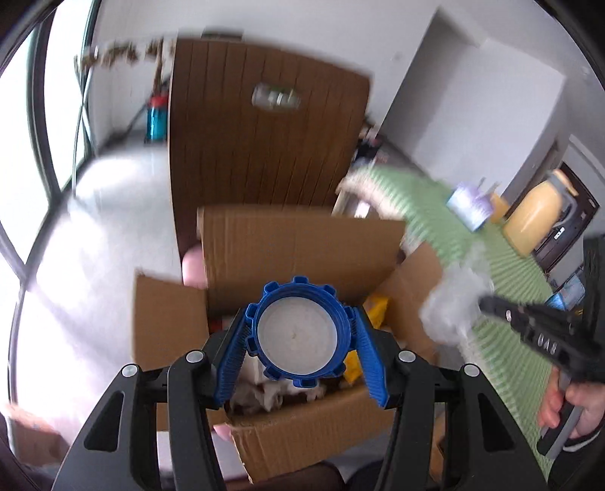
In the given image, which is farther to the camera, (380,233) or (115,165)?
(115,165)

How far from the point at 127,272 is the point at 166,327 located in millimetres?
997

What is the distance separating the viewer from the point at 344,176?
489mm

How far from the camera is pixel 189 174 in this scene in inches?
14.22

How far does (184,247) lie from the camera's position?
0.464 m

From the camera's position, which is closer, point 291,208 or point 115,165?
point 291,208

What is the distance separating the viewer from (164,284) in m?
0.202

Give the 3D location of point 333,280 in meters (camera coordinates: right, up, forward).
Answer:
(0.046, -0.037, 0.315)

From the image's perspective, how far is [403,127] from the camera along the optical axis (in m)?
3.172

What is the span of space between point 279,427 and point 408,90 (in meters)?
4.326

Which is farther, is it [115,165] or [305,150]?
[115,165]

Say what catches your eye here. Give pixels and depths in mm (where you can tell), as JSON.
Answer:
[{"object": "tall brown cardboard panel", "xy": [265, 125], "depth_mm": 370}, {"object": "glove", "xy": [454, 298], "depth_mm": 183}, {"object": "open cardboard box", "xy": [303, 242], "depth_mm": 272}, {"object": "yellow container", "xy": [537, 215]}, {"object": "round blue lid", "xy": [299, 332], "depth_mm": 105}]

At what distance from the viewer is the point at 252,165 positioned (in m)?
0.410

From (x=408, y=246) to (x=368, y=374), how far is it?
0.952 ft

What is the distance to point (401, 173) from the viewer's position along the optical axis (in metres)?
0.437

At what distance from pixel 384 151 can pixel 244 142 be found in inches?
129.09

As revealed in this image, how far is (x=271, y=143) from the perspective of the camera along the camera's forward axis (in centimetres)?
39.6

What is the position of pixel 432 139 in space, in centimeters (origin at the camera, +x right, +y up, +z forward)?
(196.7, 168.8, 273.2)
